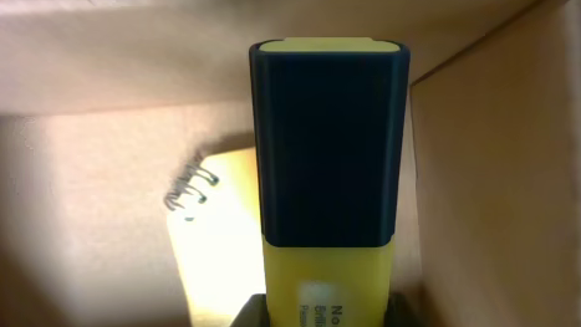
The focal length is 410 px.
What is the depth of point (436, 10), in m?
0.092
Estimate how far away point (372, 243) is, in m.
0.071
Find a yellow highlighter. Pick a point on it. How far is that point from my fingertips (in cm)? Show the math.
Where the fingertips would meet: pixel (321, 326), depth ≈ 9.5 cm
Yellow highlighter: pixel (330, 81), depth ≈ 6.1 cm
Forward = object depth − fingertip depth = 6.1 − 9.5 = -3.4 cm
Right of the fingertips ≈ 0.1 cm
Down from the fingertips ≈ -4.9 cm
Total distance = √(forward² + right² + down²) = √((-3.4)² + 0.1² + (-4.9)²) = 6.0 cm
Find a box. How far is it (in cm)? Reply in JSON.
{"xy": [90, 62], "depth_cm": 10.4}
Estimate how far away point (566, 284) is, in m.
0.090
